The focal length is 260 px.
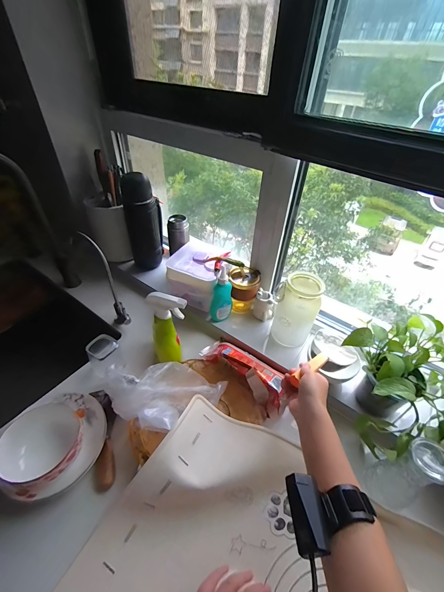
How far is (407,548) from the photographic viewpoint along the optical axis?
442 millimetres

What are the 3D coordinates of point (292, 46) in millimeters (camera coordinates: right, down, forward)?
(100, -351, 371)

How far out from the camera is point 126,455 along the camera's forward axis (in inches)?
20.13

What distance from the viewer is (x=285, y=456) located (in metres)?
0.499

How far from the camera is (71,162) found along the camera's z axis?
0.816 m

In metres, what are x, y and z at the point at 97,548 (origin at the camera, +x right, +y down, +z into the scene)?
(-0.197, 0.401, 0.419)

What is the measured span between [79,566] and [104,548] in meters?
0.036

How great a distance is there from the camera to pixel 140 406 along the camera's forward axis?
18.67 inches

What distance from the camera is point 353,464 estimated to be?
21.40 inches

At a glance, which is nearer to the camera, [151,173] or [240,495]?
[240,495]

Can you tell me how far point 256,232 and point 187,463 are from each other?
524mm

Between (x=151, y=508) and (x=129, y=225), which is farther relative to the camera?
(x=129, y=225)

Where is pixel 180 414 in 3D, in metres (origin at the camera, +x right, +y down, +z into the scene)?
(-0.080, 0.231, 0.515)

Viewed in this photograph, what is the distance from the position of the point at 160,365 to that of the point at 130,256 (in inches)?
19.98

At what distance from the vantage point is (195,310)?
2.411ft

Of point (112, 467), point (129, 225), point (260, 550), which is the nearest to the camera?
point (260, 550)

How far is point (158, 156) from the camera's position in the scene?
1047 mm

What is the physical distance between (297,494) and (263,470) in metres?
0.216

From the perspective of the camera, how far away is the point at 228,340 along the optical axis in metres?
0.719

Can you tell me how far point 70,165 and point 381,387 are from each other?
99.3 cm

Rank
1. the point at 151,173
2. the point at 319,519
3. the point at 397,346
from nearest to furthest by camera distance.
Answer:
the point at 319,519 < the point at 397,346 < the point at 151,173

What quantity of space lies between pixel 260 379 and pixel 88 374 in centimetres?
42.5

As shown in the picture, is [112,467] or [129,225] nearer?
[112,467]
